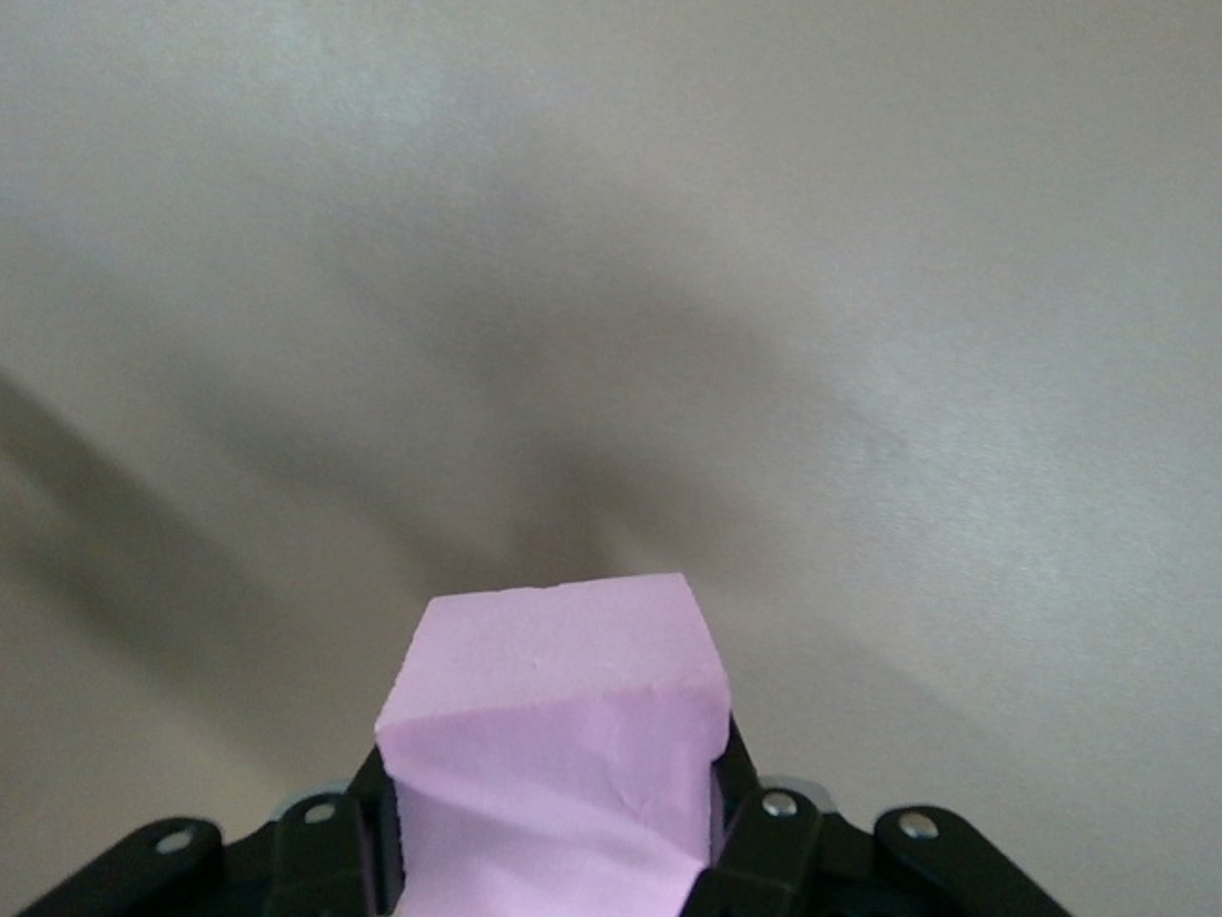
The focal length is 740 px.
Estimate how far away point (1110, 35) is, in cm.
22.3
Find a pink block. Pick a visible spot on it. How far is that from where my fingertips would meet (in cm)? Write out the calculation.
Where the fingertips would meet: at (566, 730), depth ≈ 16.4 cm
Pink block: at (554, 725), depth ≈ 12.8 cm
Ahead = object depth - fingertip depth = 12.8 - 16.4 = -3.6 cm
Right of the fingertips ≈ 0.0 cm
Down from the fingertips ≈ -1.4 cm
Distance = √(ahead² + right² + down²) = √((-3.6)² + 0.0² + (-1.4)²) = 3.9 cm
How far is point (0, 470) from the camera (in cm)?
31.6
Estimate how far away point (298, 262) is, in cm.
28.0
